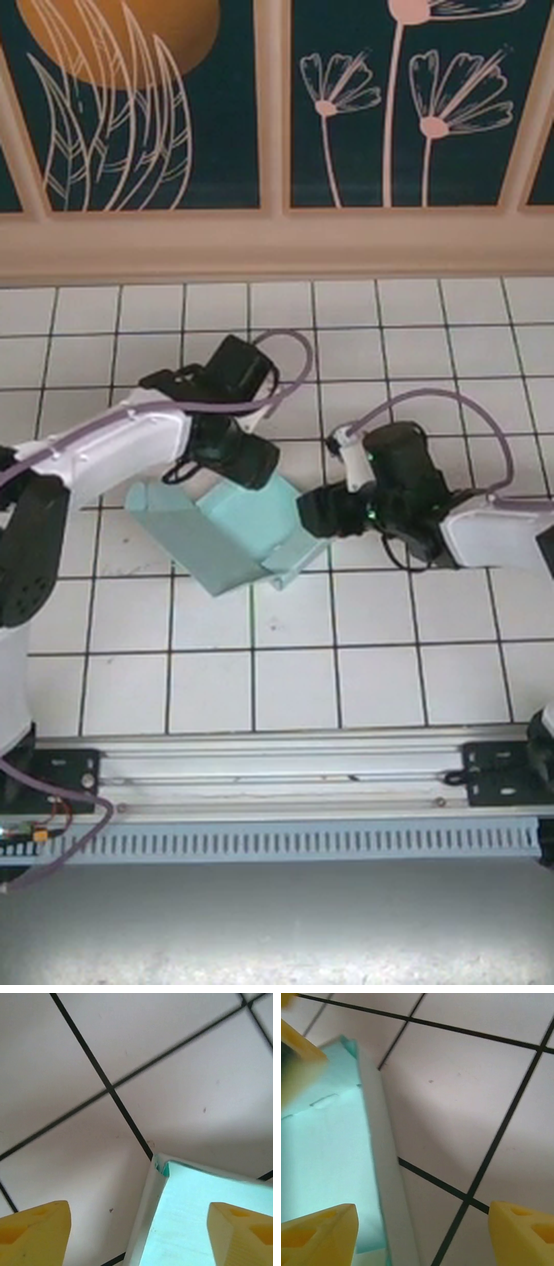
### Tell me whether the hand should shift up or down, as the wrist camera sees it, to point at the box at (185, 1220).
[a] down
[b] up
[a] down

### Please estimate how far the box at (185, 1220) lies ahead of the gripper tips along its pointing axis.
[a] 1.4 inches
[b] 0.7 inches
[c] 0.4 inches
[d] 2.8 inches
[a] 1.4 inches

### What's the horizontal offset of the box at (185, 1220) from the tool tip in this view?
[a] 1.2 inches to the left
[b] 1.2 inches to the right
[b] 1.2 inches to the right

